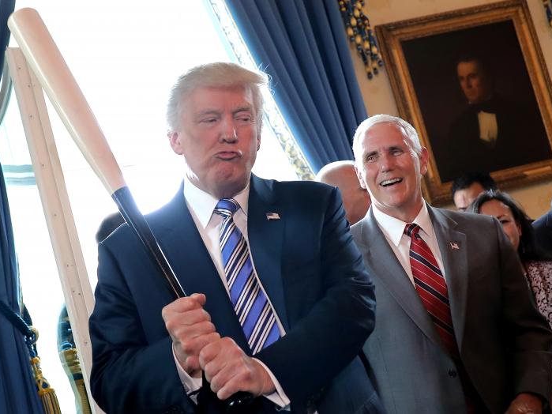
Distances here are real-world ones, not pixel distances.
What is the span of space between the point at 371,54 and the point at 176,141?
3704 millimetres

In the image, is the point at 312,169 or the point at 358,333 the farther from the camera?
the point at 312,169

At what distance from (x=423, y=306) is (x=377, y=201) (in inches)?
19.6

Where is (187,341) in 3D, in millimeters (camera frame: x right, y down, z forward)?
(-189, 288, 1683)

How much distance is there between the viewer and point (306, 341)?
1.85 m

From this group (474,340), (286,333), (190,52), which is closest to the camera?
(286,333)

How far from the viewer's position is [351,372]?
2.06m

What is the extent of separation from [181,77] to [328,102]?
3.21 metres

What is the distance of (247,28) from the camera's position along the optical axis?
16.9 ft

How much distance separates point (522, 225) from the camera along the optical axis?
13.5 feet

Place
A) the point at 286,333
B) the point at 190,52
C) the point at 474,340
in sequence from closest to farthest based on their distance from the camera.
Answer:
the point at 286,333 < the point at 474,340 < the point at 190,52

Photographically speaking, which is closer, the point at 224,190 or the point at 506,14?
the point at 224,190

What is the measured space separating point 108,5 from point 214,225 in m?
3.26

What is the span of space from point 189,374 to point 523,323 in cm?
144

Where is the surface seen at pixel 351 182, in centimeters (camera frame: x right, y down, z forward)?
(36, -12, 373)

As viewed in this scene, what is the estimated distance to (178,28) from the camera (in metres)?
5.20

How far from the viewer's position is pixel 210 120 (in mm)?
2162

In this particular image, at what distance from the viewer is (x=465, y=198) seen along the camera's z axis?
204 inches

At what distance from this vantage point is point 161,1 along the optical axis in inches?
204

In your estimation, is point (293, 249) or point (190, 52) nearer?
point (293, 249)

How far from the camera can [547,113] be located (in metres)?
6.02

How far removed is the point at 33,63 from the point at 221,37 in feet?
11.5

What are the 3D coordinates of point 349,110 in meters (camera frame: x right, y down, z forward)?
(0.51, -0.67, 5.41)
